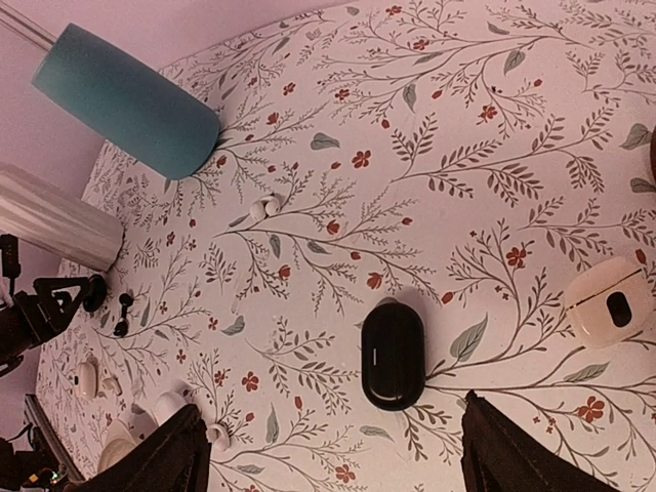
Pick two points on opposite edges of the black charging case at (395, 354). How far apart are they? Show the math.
Actual size ≈ 3.7 cm
Opposite edges: (362, 356), (424, 354)
Size in the image = √((424 - 362)² + (356 - 354)²) = 62 px
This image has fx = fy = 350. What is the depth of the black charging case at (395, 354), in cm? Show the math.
Depth = focal length · actual size / size in the image = 350 · 3.7 / 62 = 20.9 cm
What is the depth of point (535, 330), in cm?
17.8
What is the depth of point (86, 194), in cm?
57.4
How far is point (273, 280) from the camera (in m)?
0.281
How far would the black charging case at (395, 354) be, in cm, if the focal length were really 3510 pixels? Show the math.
Depth = focal length · actual size / size in the image = 3510 · 3.7 / 62 = 209.5 cm
